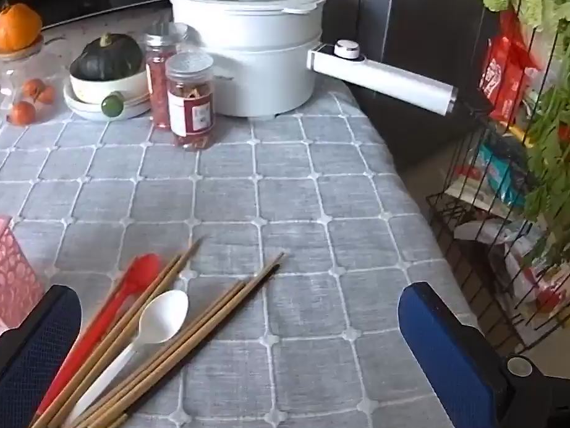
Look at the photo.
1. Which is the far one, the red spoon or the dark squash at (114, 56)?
the dark squash
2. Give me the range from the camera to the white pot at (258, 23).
44.4 centimeters
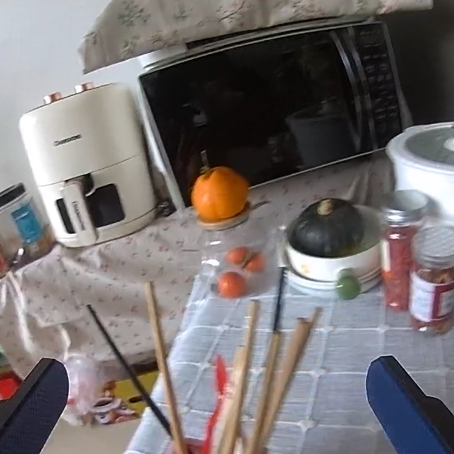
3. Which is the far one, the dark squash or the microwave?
the microwave
